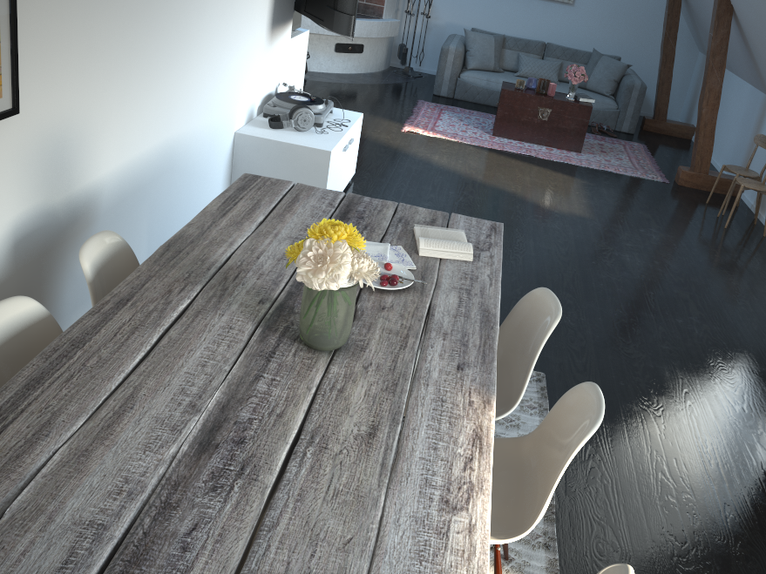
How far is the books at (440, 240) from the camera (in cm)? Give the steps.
Endpoints: (416, 240), (472, 246)
Actual size ≈ 21.8 cm
Size in pixels = √((472 − 416)² + (246 − 240)²) = 56 px
Focal length ≈ 770 px
Distance = focal length × actual size / size in pixels = 770 × 21.8 / 56 = 299.8 cm
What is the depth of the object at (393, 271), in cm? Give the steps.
Endpoints: (367, 281), (413, 281)
Actual size ≈ 15.5 cm
Size in pixels = 413 − 367 = 46 px
Distance = focal length × actual size / size in pixels = 770 × 15.5 / 46 = 259.5 cm
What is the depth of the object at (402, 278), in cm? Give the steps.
Endpoints: (380, 280), (424, 281)
Actual size ≈ 14.7 cm
Size in pixels = √((424 − 380)² + (281 − 280)²) = 44 px
Distance = focal length × actual size / size in pixels = 770 × 14.7 / 44 = 257.2 cm
